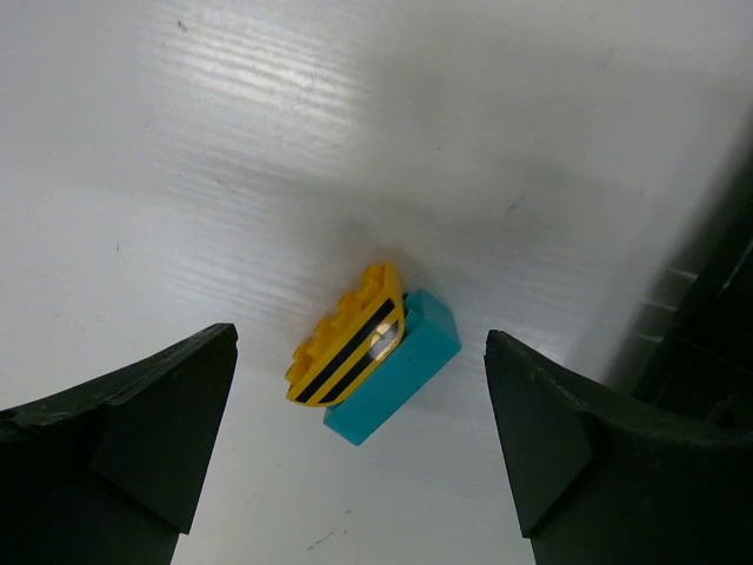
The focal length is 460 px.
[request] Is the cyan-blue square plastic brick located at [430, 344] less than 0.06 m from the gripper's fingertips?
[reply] Yes
